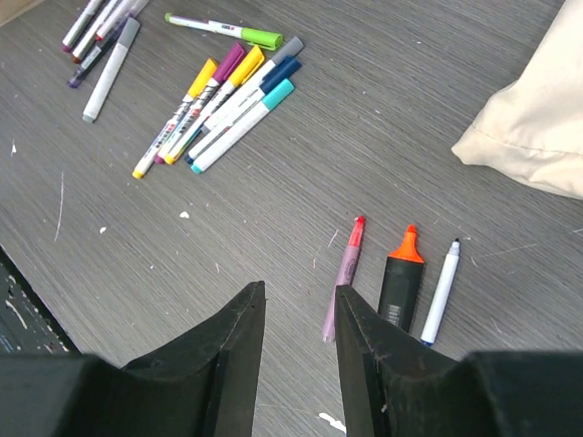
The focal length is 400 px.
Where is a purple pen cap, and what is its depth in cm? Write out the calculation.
Pixel: (235, 55)
Endpoints: (215, 80), (242, 46)
Span in the image = √((242 − 215)² + (80 − 46)²) = 43 px
Physical span ≈ 4.0 cm
Depth = focal length × physical span ÷ span in the image = 400 × 4.0 ÷ 43 = 37.2 cm
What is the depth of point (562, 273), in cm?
26.9
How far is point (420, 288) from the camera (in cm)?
30.3
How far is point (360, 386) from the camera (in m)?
0.078
